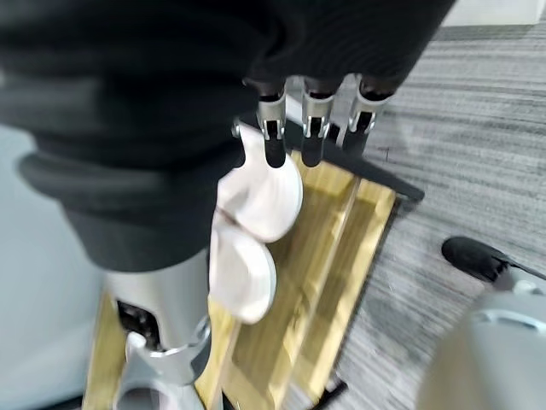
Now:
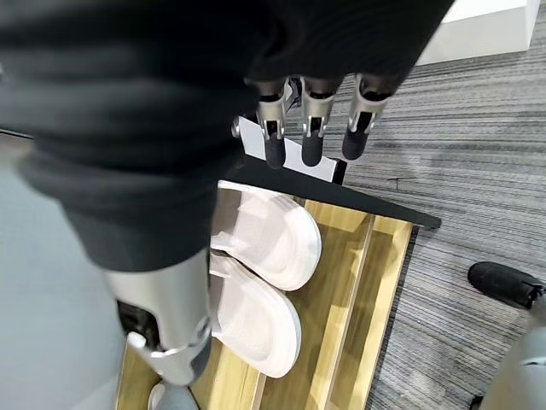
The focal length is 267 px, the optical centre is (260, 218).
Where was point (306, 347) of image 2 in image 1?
[282, 304]
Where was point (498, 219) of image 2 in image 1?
[478, 195]
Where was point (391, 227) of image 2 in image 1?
[375, 195]
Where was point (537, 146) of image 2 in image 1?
[528, 126]
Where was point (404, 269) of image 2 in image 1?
[383, 238]
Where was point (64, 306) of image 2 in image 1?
[38, 246]
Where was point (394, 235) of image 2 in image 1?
[377, 204]
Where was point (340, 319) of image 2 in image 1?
[317, 278]
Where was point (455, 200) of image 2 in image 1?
[441, 174]
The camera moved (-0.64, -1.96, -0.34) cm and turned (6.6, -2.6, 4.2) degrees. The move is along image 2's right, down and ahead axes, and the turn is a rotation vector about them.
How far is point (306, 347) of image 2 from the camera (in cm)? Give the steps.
In image 1: (282, 304)
Lens distortion: small
Corrected for the turn = (282, 304) rotated by (-6.6, 2.6, -4.2) degrees = (303, 338)
Disparity in y = 338 - 347 = -9 px, too small to triangulate
Depth ≈ 46.2 cm
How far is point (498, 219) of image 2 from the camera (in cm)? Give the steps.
In image 1: (478, 195)
Lens distortion: small
Corrected for the turn = (478, 195) rotated by (-6.6, 2.6, -4.2) degrees = (496, 209)
Disparity in y = 209 - 219 = -10 px
Pixels from centre = 209 - 218 = -9 px
Depth = (focal length × move down - pixels from centre × move ahead) / disparity = (267 × (-1.96) - (-9) × (-0.34)) / (-10) = (-523.32 - 3.06) / (-10) = -526.38 / (-10) = 52.6 cm
